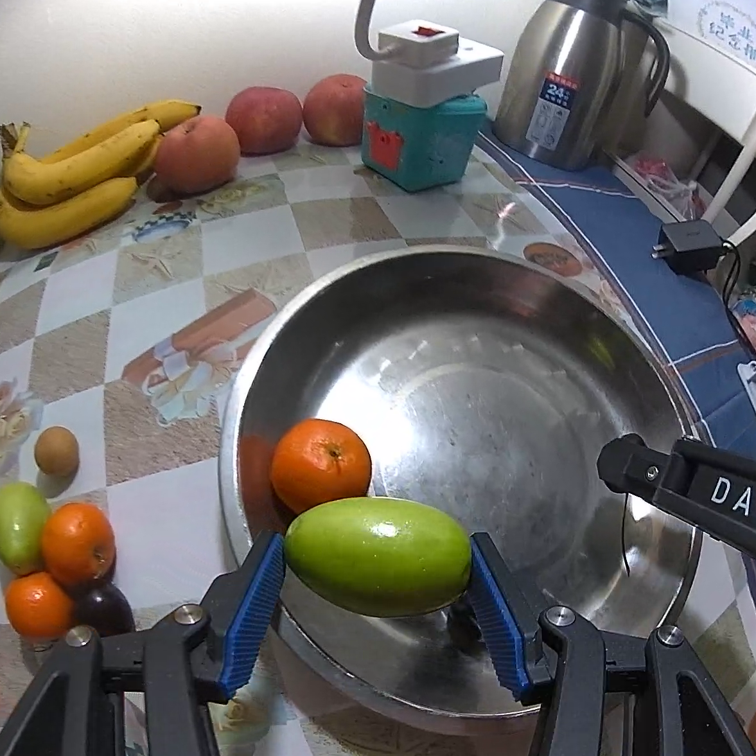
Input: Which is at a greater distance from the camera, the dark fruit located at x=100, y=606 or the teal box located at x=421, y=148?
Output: The teal box.
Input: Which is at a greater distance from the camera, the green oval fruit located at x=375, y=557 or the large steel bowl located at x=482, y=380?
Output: The large steel bowl.
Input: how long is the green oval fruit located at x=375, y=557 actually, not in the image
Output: Around 5.4 centimetres long.
